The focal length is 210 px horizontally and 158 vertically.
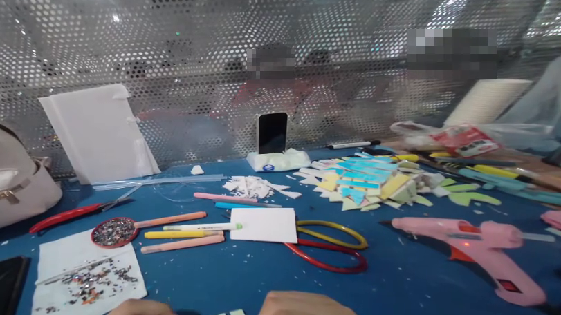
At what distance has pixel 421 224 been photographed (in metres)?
0.36

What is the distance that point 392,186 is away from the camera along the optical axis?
45.5 cm

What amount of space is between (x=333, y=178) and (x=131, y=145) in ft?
1.39

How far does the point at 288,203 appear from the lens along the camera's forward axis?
0.43 metres

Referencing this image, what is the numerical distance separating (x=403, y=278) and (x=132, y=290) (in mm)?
327

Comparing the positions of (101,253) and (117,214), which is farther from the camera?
(117,214)

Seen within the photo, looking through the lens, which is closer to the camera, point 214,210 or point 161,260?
point 161,260

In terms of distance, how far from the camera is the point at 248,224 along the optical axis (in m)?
0.33

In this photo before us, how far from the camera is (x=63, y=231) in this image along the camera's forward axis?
0.24 meters

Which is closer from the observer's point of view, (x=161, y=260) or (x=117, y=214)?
(x=161, y=260)

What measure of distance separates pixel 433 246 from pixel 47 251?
55.4 centimetres

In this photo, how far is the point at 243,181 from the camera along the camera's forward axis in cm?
46.1

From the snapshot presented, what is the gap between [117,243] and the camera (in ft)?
0.82

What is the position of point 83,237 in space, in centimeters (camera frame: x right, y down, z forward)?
(-29.3, 16.6, 24.0)

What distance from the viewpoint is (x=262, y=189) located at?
0.45 m

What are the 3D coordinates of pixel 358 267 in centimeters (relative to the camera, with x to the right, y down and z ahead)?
(9.3, 18.6, 31.7)

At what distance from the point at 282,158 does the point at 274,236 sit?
27.8cm

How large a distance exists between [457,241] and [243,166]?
36.2 centimetres

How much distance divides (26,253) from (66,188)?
210 millimetres

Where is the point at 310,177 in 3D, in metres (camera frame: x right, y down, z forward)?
(0.058, 0.059, 0.527)

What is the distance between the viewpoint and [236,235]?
12.63 inches
